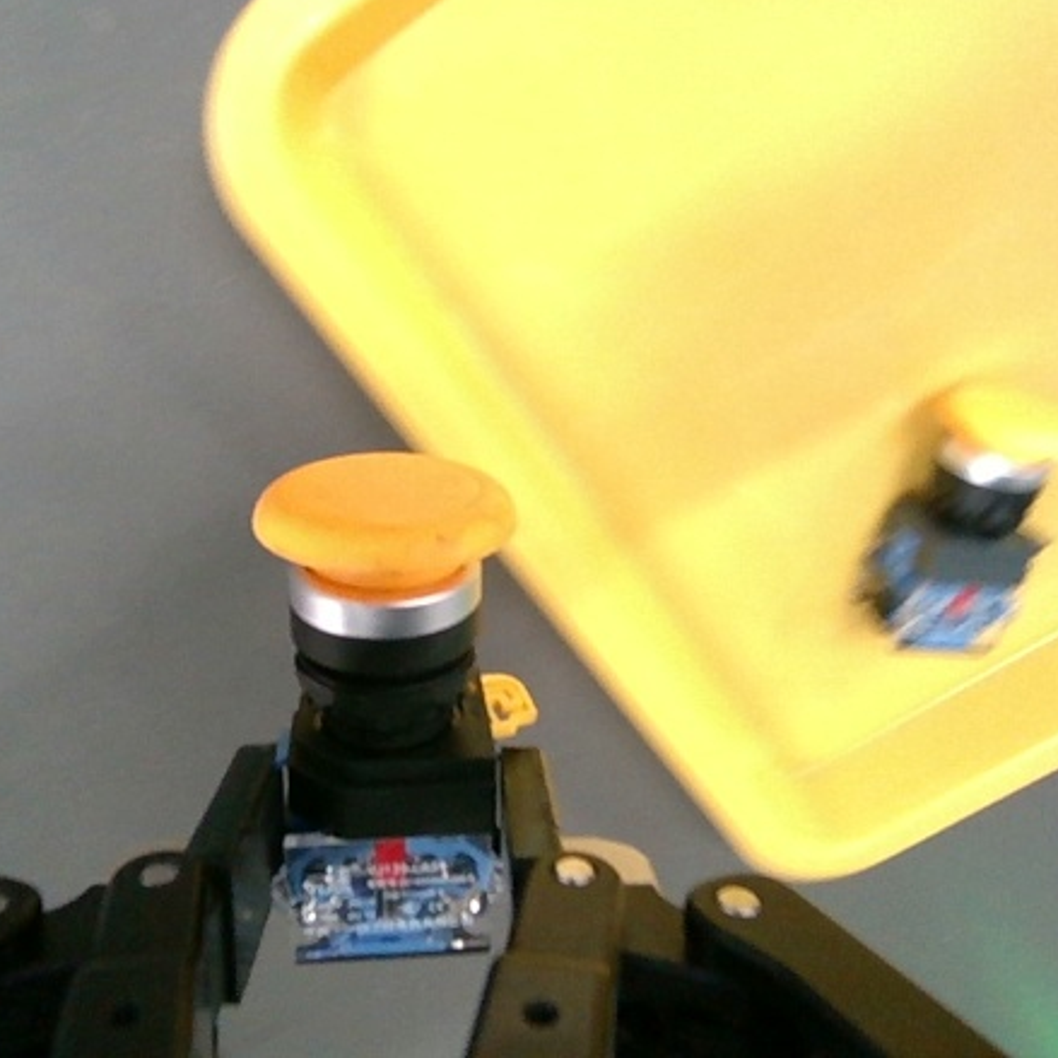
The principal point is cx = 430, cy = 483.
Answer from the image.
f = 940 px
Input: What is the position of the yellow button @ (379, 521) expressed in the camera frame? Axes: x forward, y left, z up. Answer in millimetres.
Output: (134, 7, -6)
